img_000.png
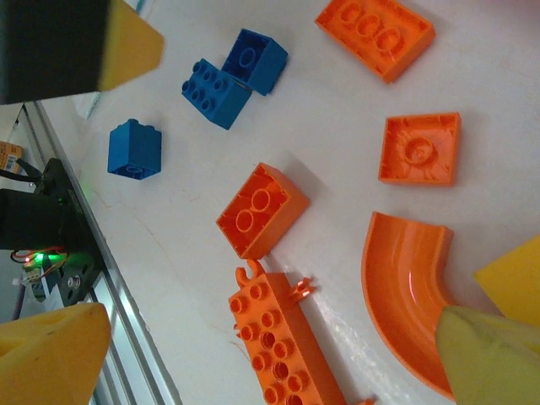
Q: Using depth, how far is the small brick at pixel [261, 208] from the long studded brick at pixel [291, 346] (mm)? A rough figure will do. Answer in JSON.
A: {"estimate_mm": 75}
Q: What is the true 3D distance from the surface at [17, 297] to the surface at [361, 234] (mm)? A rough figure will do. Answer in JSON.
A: {"estimate_mm": 438}
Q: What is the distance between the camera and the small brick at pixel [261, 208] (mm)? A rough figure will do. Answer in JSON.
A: {"estimate_mm": 192}
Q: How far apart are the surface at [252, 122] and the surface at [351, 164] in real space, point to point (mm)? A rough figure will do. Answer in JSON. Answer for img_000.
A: {"estimate_mm": 83}
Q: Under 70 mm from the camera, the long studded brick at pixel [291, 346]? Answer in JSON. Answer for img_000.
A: {"estimate": false}
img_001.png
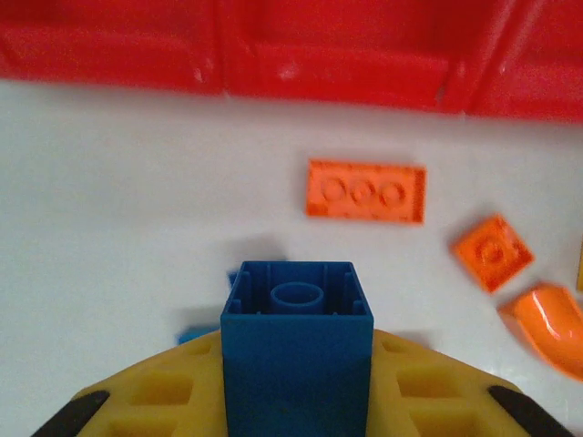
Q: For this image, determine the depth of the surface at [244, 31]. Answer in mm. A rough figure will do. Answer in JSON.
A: {"estimate_mm": 156}
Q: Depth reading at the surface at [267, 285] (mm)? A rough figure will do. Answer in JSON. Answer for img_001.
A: {"estimate_mm": 102}
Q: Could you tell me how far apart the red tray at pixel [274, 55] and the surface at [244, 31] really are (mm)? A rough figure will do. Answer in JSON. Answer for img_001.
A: {"estimate_mm": 17}
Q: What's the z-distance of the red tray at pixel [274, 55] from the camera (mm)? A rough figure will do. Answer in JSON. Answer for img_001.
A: {"estimate_mm": 164}
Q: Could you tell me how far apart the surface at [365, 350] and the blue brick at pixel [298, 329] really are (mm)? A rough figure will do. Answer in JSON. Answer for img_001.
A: {"estimate_mm": 14}
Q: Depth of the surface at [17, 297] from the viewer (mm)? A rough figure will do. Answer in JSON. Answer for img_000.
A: {"estimate_mm": 404}
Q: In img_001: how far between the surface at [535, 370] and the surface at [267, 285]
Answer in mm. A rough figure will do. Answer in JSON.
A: {"estimate_mm": 190}
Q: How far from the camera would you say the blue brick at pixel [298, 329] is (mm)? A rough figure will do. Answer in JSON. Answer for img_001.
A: {"estimate_mm": 71}
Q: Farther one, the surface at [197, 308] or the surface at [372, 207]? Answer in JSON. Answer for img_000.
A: {"estimate": "surface at [197, 308]"}
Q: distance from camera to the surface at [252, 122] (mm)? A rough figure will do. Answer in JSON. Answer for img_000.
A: {"estimate_mm": 233}
